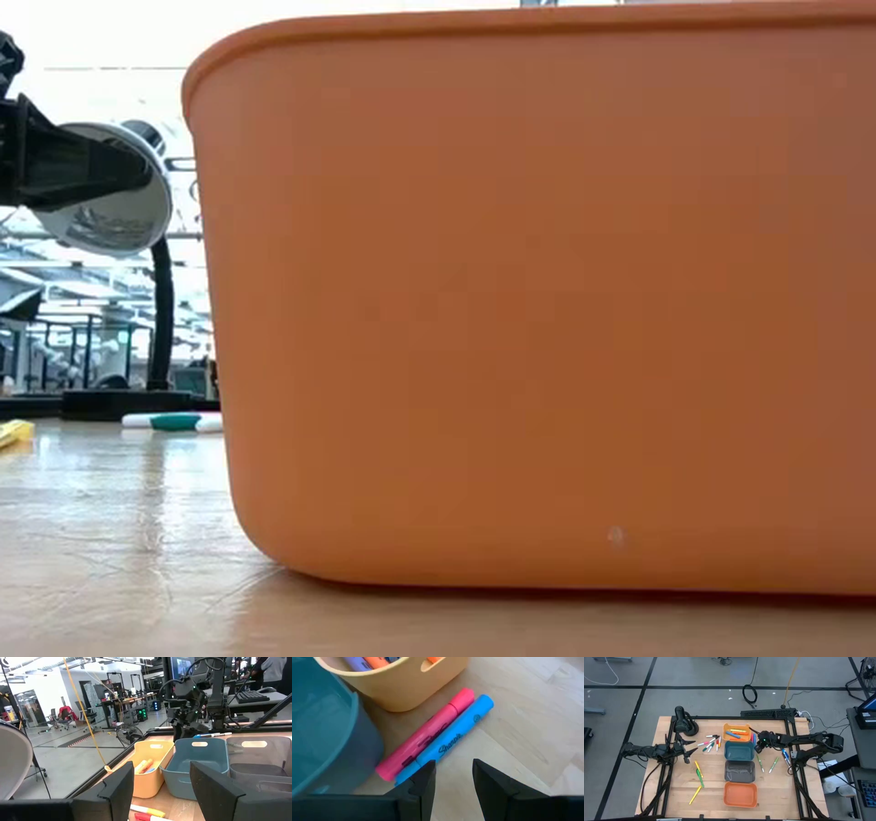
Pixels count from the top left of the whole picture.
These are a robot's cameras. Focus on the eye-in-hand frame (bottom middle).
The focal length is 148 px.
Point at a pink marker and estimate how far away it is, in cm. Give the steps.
Position in the image: (428, 731)
Endpoints: (381, 776), (470, 689)
Apparent size = √((470 - 381)² + (776 - 689)²) = 124 px
Actual size ≈ 12.3 cm
Distance from the camera = focal length × actual size / apparent size = 148 × 12.3 / 124 = 14.7 cm
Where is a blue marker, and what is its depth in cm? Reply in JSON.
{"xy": [449, 741], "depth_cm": 13.9}
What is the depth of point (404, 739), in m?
0.157
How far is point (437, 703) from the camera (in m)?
0.167
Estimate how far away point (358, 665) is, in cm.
15.8
